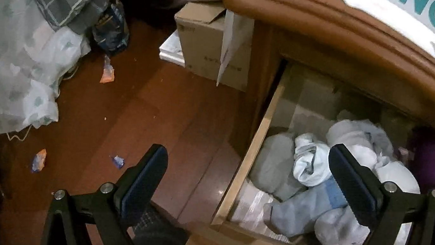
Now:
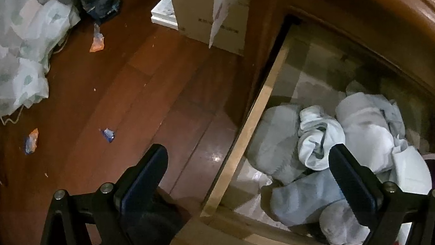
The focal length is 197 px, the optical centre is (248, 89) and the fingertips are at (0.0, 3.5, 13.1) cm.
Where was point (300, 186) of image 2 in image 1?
[296, 201]
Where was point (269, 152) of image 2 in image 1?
[270, 172]
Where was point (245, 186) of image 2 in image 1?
[249, 203]
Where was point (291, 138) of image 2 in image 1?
[287, 160]
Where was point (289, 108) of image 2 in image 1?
[285, 136]
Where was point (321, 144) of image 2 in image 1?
[312, 163]
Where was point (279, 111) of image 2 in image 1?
[277, 138]
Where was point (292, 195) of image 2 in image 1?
[289, 209]
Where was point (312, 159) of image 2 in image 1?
[304, 176]
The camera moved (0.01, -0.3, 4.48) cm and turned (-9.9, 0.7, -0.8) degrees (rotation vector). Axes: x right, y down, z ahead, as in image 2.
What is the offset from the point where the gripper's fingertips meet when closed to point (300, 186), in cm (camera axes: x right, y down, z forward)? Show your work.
Match in image 1: (296, 201)
Lens distortion: too large to triangulate
Depth ~ 17.9 cm
Right of the camera ~ 5.3 cm
Down from the camera ~ 10.0 cm
Offset = (right, down, depth) - fingertips = (5.3, 10.0, 17.9) - (0.0, 3.5, 13.1) = (5.3, 6.5, 4.8) cm
Between the fingers? no
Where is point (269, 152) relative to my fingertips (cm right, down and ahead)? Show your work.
Match in image 1: (270, 172)
Lens distortion: too large to triangulate
Depth ~ 20.8 cm
Right of the camera ~ 2.3 cm
Down from the camera ~ 6.9 cm
Offset = (right, down, depth) - fingertips = (2.3, 6.9, 20.8) - (0.0, 3.5, 13.1) = (2.3, 3.4, 7.7) cm
Between the fingers? no
